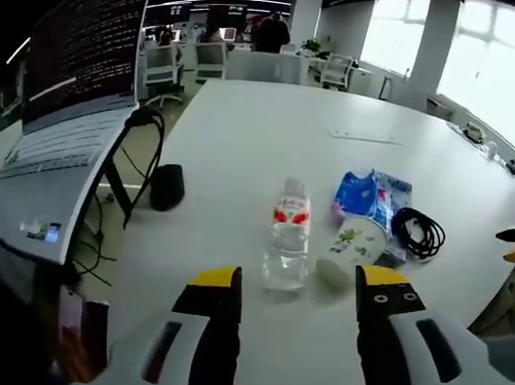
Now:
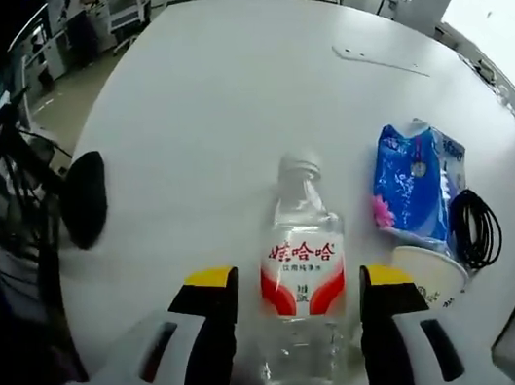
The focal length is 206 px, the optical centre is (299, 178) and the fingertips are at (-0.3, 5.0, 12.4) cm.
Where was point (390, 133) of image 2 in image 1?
[350, 176]
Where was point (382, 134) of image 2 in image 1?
[345, 176]
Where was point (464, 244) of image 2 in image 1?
[407, 239]
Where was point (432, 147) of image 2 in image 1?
[374, 181]
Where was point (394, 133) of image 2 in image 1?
[352, 176]
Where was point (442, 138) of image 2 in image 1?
[387, 178]
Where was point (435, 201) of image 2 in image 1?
[372, 205]
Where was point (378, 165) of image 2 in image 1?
[338, 192]
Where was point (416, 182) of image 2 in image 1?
[362, 199]
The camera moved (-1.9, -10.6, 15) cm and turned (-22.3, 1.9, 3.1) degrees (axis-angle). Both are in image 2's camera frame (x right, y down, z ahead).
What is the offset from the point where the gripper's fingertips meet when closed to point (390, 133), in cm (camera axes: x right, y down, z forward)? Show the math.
Same point in image 1: (350, 176)
Lens distortion: too large to triangulate
Depth by eye ≈ 20.7 cm
Right of the camera ≈ 10.1 cm
Down from the camera ≈ -4.9 cm
Offset = (right, down, depth) - fingertips = (10.1, -4.9, 20.7) - (-0.3, 5.0, 12.4) = (10.4, -9.9, 8.3) cm
If I closed now, would that point be between the fingertips? no
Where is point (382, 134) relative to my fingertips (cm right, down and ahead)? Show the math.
Same point in image 1: (345, 176)
Lens distortion: too large to triangulate
Depth by eye ≈ 20.6 cm
Right of the camera ≈ 8.9 cm
Down from the camera ≈ -4.7 cm
Offset = (right, down, depth) - fingertips = (8.9, -4.7, 20.6) - (-0.3, 5.0, 12.4) = (9.2, -9.7, 8.2) cm
If I closed now, would that point be between the fingertips? no
